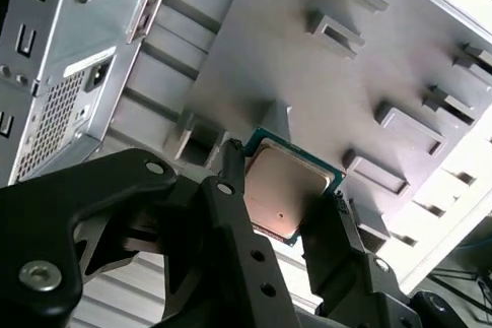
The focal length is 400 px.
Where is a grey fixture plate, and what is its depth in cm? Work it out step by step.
Position in the image: (266, 59)
Edge pixels: (229, 10), (461, 137)
Apparent size = sqrt((461 - 229)^2 + (137 - 10)^2) = 264 px
Physical size: about 21.4 cm
Distance from the camera = focal length * physical size / apparent size = 400 * 21.4 / 264 = 32.4 cm
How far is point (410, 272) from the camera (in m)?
0.418
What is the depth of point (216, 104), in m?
0.328
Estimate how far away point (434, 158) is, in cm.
34.5
